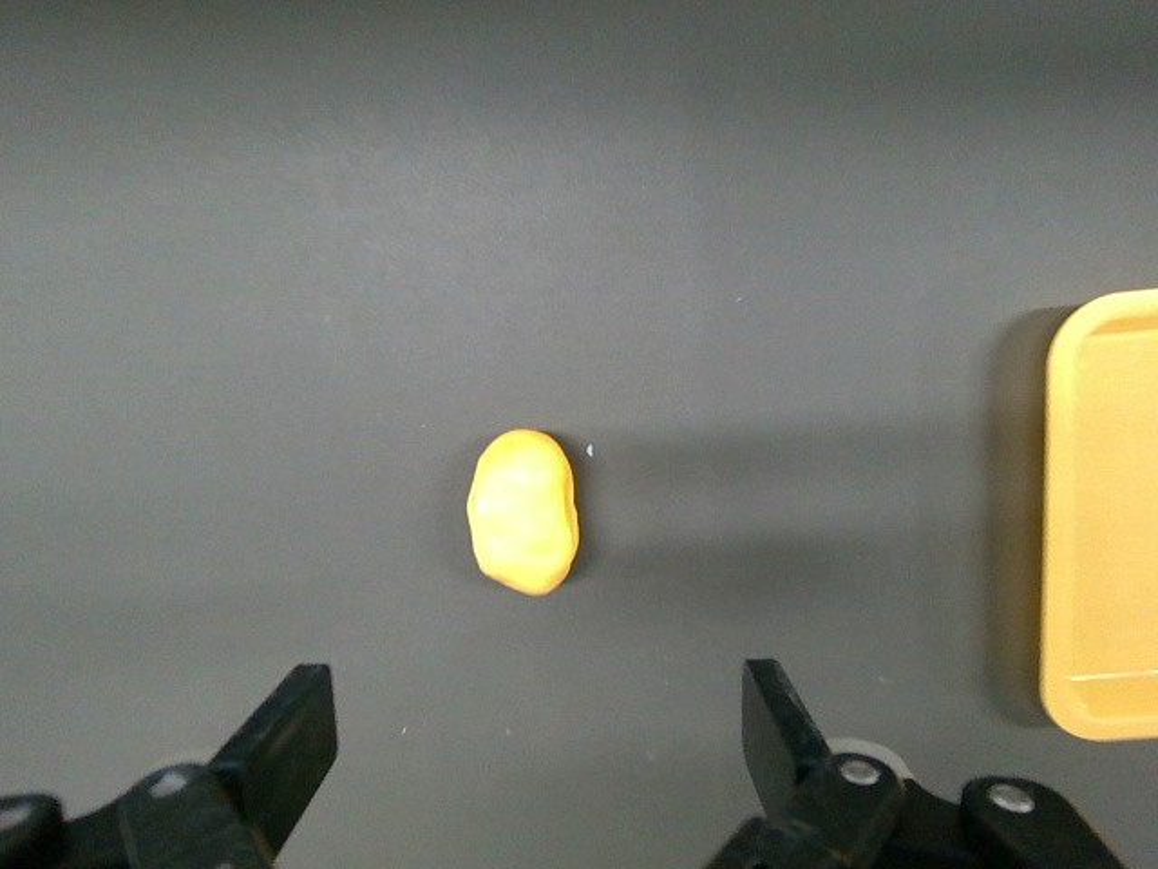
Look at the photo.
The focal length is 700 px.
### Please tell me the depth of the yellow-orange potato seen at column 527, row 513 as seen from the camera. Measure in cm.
about 37.4 cm

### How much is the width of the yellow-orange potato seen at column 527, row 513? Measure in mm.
about 60 mm

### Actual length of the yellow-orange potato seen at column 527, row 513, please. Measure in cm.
about 9.1 cm

